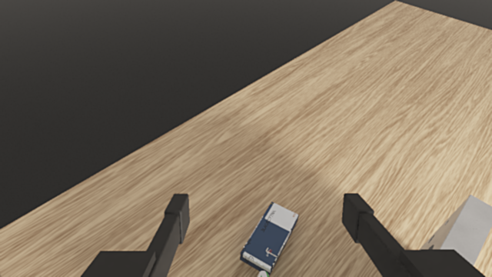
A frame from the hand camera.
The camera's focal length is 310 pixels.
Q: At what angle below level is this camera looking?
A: Around 45 deg
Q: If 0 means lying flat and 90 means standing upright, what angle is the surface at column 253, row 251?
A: Around 0 deg
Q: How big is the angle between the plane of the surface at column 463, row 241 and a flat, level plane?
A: Around 0 deg
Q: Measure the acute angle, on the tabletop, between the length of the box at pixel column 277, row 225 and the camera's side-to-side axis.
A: Around 60 deg
